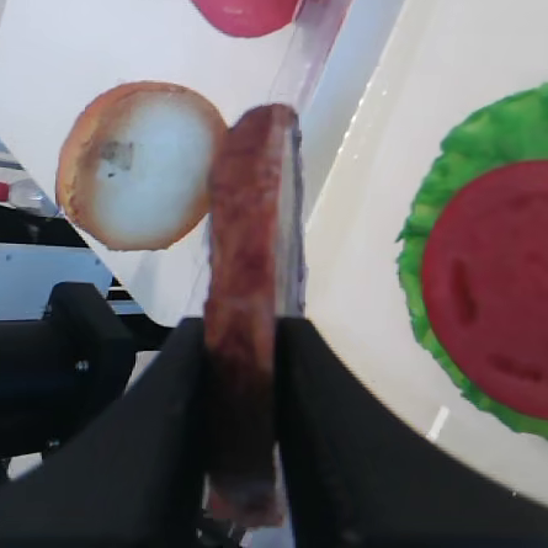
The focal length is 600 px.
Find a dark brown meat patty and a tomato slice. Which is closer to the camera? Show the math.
Dark brown meat patty: at (245, 264), depth ≈ 10.0 cm
Tomato slice: at (532, 291), depth ≈ 19.2 cm
Compare the depths: 10.0 < 19.2
Closer: dark brown meat patty
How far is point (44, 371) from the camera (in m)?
0.423
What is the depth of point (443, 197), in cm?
22.7
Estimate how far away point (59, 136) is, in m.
0.531
